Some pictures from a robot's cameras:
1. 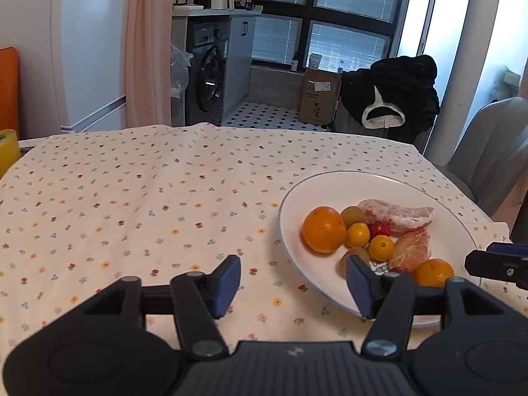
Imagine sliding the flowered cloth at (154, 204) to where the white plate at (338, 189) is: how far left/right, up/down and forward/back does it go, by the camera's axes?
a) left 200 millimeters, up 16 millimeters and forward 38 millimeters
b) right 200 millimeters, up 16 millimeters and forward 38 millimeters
b
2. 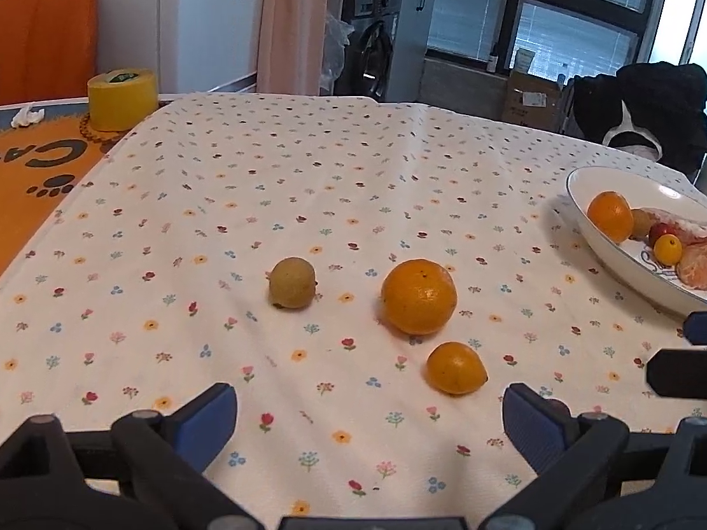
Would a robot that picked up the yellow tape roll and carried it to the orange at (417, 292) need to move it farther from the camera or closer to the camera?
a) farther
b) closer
b
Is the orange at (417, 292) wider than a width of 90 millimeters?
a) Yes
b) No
b
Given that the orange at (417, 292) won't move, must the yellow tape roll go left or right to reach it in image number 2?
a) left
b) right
b
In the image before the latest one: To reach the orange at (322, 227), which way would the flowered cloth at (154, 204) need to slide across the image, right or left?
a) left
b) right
b
